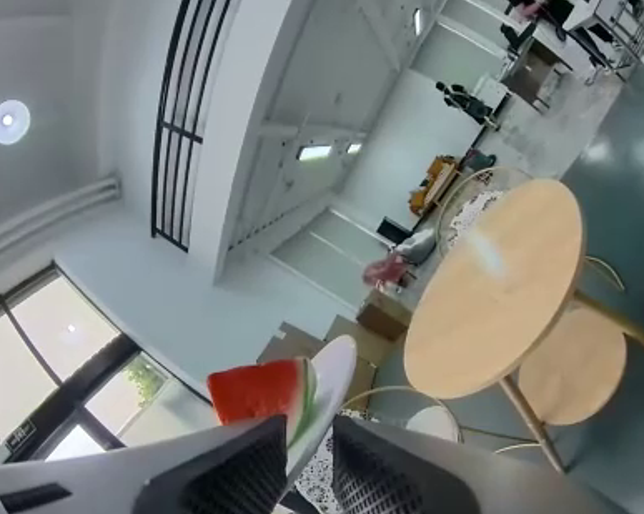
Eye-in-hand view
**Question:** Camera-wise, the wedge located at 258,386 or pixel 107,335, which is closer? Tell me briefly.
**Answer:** It looks like the wedge located at 258,386 is nearer.

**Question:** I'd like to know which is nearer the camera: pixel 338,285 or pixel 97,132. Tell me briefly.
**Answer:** Should be pixel 97,132.

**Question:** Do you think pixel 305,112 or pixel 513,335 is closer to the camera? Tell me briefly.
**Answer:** Should be pixel 513,335.

